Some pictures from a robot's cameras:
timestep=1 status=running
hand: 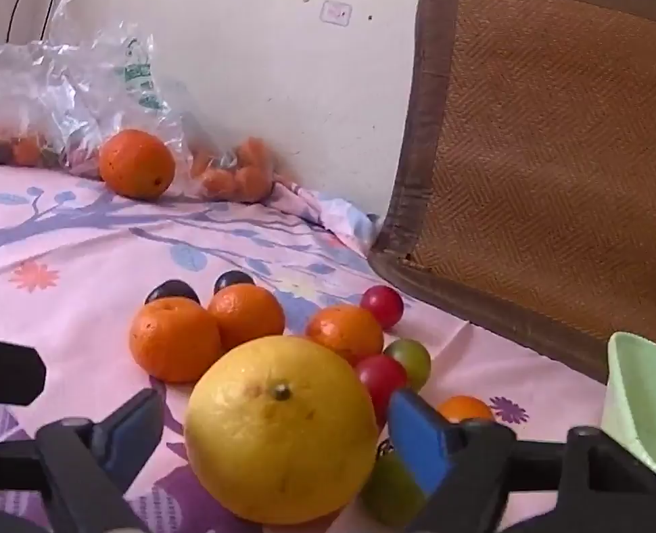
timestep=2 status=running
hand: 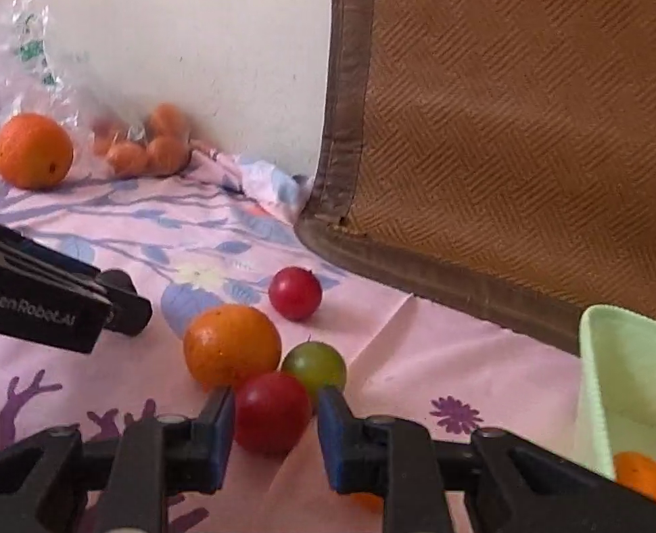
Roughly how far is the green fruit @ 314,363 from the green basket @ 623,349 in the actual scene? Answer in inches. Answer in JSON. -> {"answer_in": 6.5}
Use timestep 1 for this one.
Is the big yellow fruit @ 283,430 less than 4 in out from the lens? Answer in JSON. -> {"answer": false}
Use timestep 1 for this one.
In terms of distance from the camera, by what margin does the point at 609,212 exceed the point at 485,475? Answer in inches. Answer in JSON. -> {"answer_in": 12.3}
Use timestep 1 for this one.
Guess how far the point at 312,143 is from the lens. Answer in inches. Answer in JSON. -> {"answer_in": 20.8}
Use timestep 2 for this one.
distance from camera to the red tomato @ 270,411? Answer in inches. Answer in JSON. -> {"answer_in": 6.5}
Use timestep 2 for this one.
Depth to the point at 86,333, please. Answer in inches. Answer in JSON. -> {"answer_in": 5.8}
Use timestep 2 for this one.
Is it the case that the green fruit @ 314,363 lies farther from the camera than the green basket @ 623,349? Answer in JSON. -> {"answer": false}
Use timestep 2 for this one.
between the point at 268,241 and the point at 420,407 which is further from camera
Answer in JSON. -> {"answer": "point at 268,241"}
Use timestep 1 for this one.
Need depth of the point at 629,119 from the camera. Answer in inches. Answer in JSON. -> {"answer_in": 14.4}
